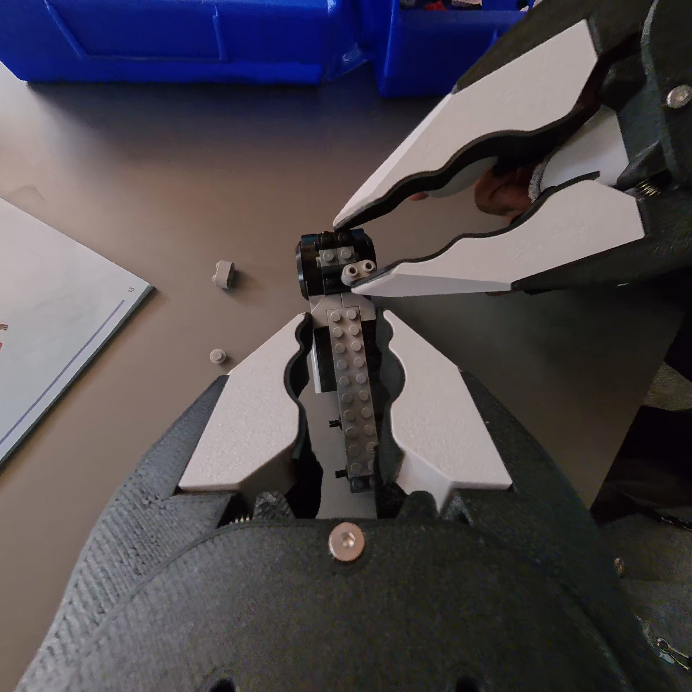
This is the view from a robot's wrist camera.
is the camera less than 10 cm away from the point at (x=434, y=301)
No.

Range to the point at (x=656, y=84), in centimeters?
Approximately 8.6 cm.

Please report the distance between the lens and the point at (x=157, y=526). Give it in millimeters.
Approximately 56 mm.

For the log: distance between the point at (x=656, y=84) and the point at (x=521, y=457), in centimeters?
Approximately 11.6 cm.

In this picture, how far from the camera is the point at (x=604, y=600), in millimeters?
Approximately 47 mm.

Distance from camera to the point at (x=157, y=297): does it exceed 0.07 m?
Yes.

